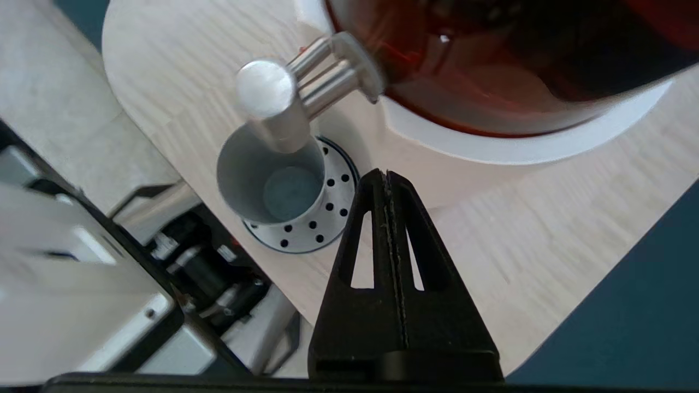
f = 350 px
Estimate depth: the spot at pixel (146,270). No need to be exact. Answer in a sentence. The spot at pixel (146,270) lies at roughly 44 cm from the camera.
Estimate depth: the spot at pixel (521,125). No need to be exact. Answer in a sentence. The spot at pixel (521,125) lies at roughly 15 cm from the camera.
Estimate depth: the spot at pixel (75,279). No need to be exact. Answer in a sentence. The spot at pixel (75,279) lies at roughly 31 cm from the camera.
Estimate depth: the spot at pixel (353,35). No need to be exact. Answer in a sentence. The spot at pixel (353,35) lies at roughly 15 cm from the camera.
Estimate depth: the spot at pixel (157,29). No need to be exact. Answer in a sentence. The spot at pixel (157,29) lies at roughly 42 cm from the camera.
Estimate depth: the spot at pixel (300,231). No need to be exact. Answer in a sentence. The spot at pixel (300,231) lies at roughly 34 cm from the camera.
